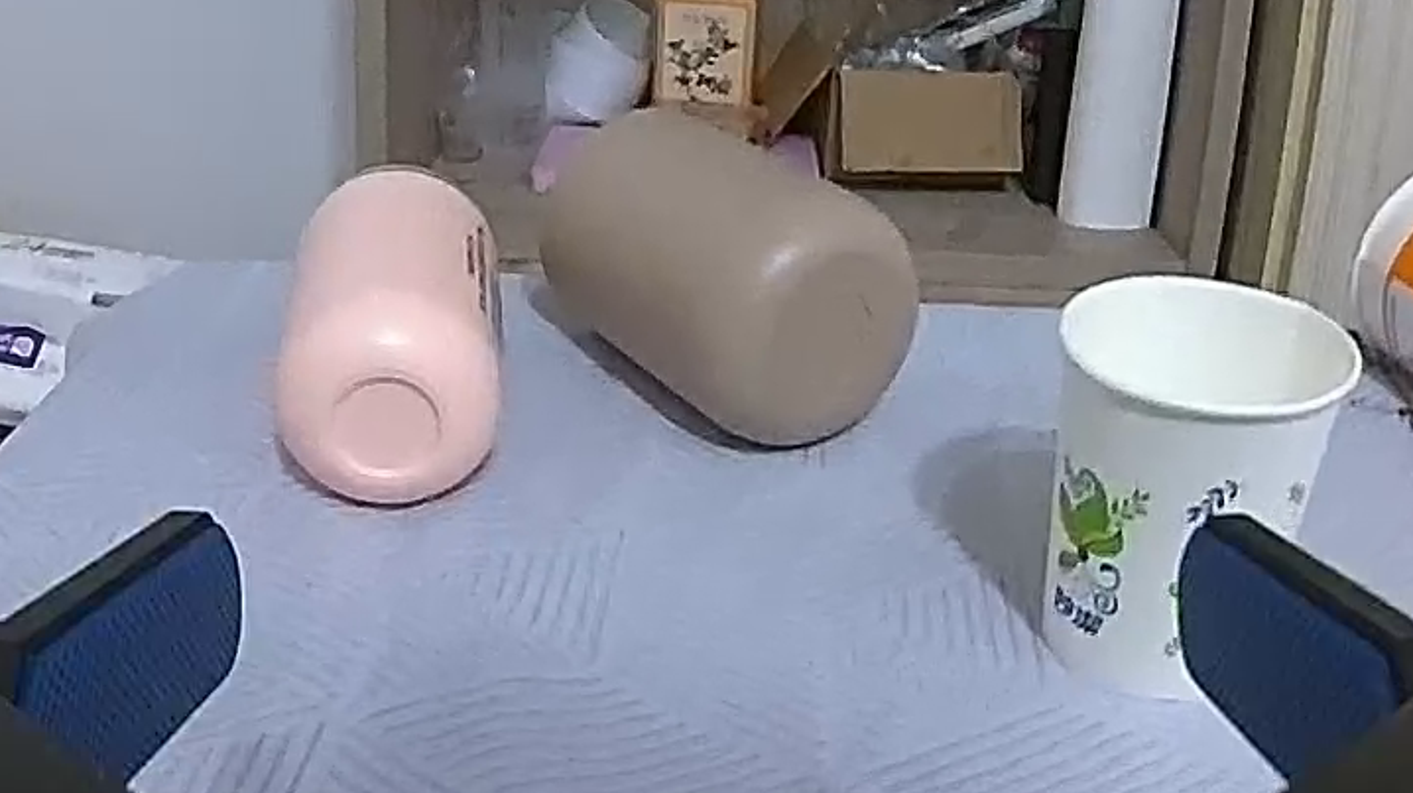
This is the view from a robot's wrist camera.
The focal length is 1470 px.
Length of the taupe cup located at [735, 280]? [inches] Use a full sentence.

The physical length of the taupe cup located at [735, 280] comes to roughly 5 in.

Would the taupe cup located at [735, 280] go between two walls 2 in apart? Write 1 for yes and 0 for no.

0

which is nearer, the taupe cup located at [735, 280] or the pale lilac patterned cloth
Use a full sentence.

In the comparison between the taupe cup located at [735, 280] and the pale lilac patterned cloth, the closer to the camera is the pale lilac patterned cloth.

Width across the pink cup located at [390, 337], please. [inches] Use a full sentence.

A gripper closing on the pink cup located at [390, 337] needs an opening of about 2 in.

